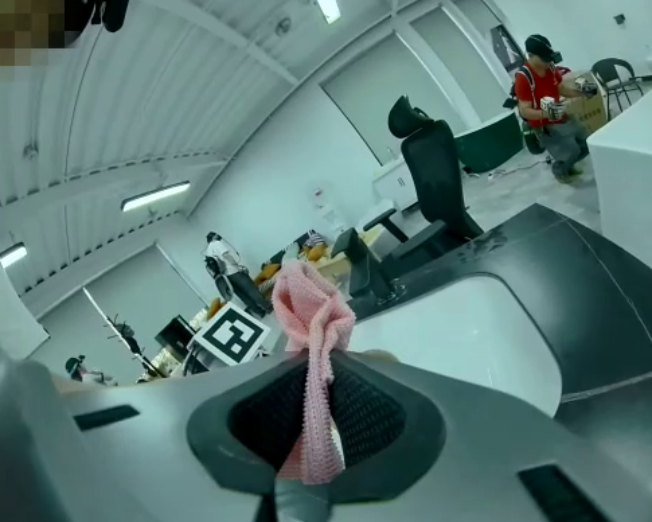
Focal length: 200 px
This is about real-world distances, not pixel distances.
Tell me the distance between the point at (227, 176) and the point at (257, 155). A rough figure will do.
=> 77 centimetres
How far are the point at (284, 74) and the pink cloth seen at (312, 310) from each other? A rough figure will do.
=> 329 centimetres
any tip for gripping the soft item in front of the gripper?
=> pinch a fold and lift gently
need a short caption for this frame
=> Pink cloth at the gripper in a busy workspace
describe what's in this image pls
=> A gripper's view of a pink cloth hanging in front of it, in a tilted white room with an office chair, a dark countertop and people wearing headgear in the background.
